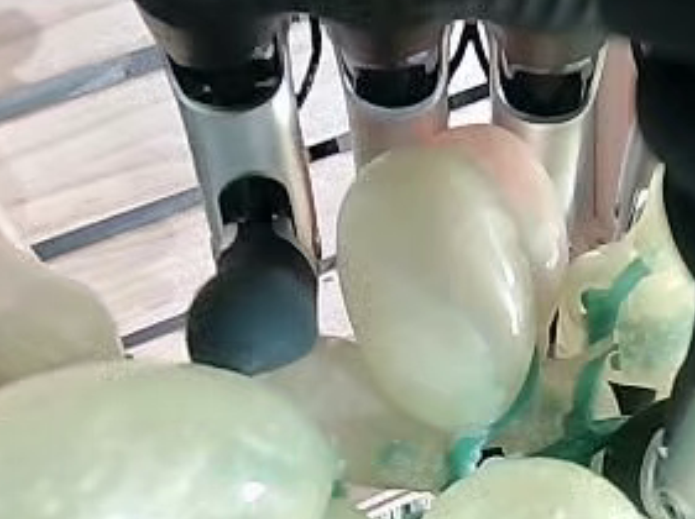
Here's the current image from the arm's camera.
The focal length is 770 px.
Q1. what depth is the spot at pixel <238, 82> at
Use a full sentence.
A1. Looking through the camera, the spot at pixel <238, 82> is about 12.3cm away.

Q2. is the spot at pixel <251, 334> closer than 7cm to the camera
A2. nope

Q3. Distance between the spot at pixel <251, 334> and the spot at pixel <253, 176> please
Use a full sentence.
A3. The spot at pixel <253, 176> lies at a distance from the spot at pixel <251, 334> of about 4.0cm.

